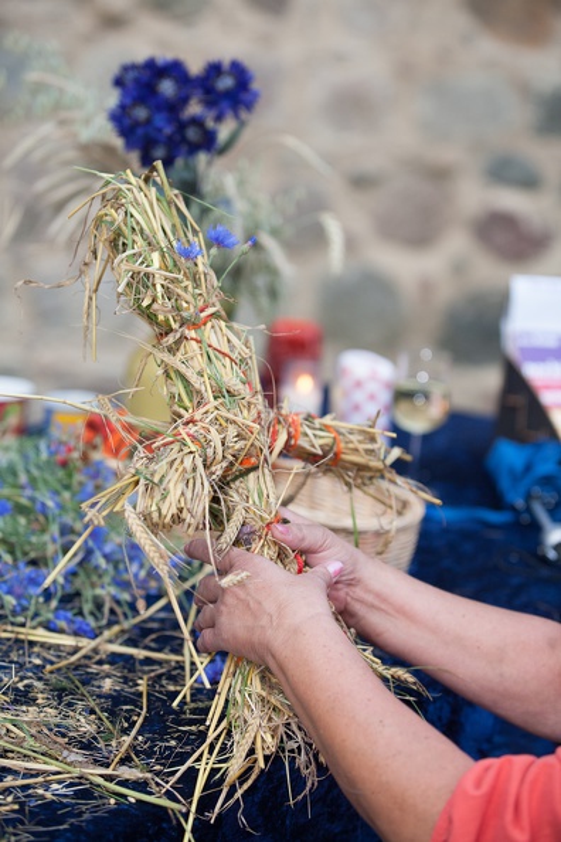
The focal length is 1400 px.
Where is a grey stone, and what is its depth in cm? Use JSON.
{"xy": [468, 107], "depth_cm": 318.1}
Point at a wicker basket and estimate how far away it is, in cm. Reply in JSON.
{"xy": [369, 512], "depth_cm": 189.8}
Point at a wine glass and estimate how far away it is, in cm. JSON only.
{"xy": [421, 394], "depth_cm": 233.5}
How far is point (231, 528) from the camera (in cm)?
158.8
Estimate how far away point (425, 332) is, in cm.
331.9
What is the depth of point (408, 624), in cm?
172.4
